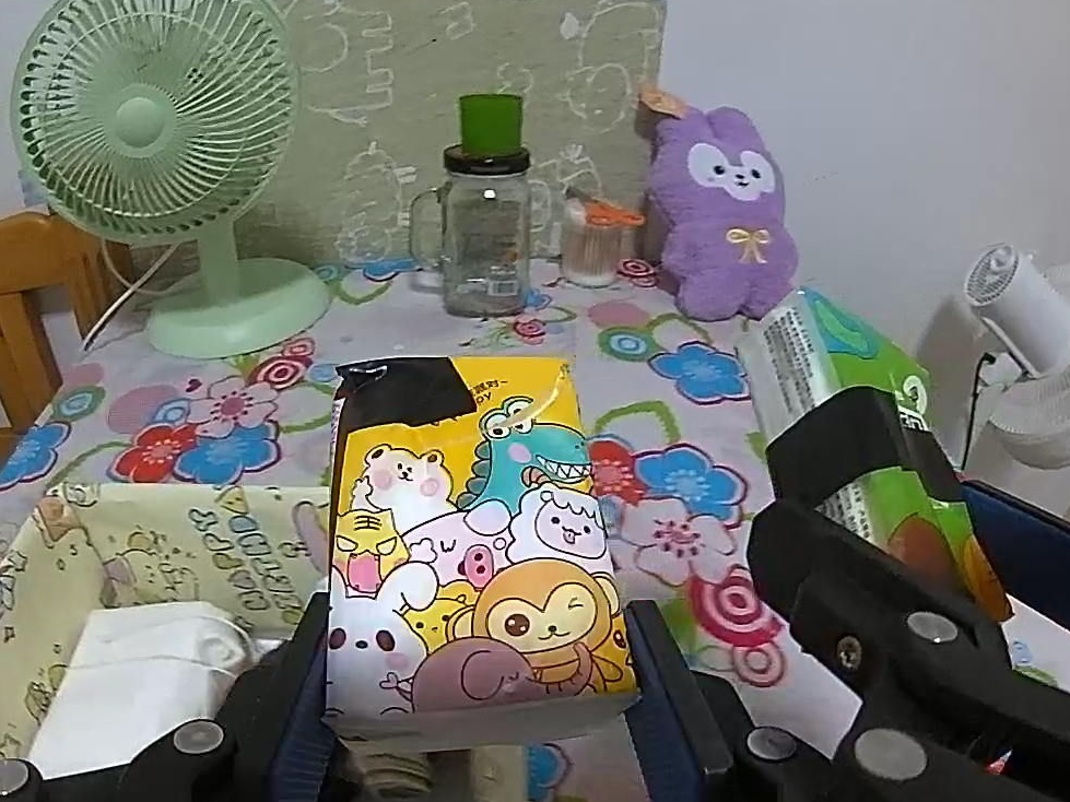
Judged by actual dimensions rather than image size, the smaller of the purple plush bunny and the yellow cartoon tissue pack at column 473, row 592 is the yellow cartoon tissue pack.
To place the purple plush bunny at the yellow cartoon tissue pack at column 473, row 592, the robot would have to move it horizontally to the left in the image.
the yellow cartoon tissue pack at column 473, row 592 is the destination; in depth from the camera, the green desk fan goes closer
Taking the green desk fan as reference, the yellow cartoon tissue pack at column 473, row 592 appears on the right side in the photo.
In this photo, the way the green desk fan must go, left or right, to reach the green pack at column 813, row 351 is right.
